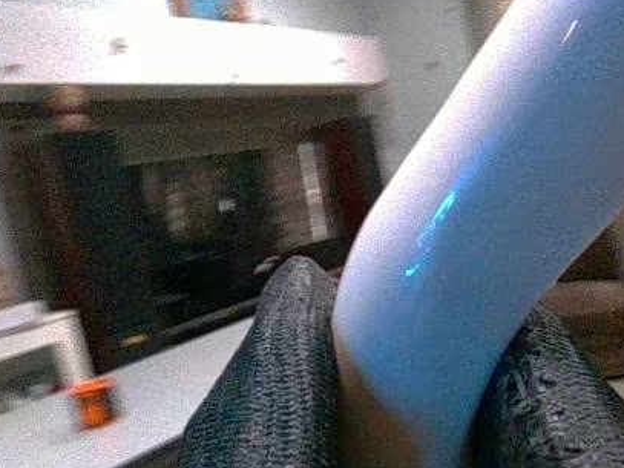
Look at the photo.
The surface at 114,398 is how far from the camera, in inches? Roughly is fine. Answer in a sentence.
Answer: The camera is separated from the surface at 114,398 by 43 inches.
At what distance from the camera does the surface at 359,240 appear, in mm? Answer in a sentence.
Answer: Along the camera's viewing axis, the surface at 359,240 is 78 millimetres out.
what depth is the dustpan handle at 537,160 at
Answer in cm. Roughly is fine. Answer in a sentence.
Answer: The camera sees the dustpan handle at 537,160 at a depth of 7 centimetres.
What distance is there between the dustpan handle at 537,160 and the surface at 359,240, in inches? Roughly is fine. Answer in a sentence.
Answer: distance from the dustpan handle at 537,160 to the surface at 359,240 is roughly 1 inch
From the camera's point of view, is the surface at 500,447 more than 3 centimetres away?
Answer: Yes
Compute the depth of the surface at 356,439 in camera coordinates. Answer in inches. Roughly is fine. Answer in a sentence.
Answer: From where the picture was taken, the surface at 356,439 is about 3 inches away.
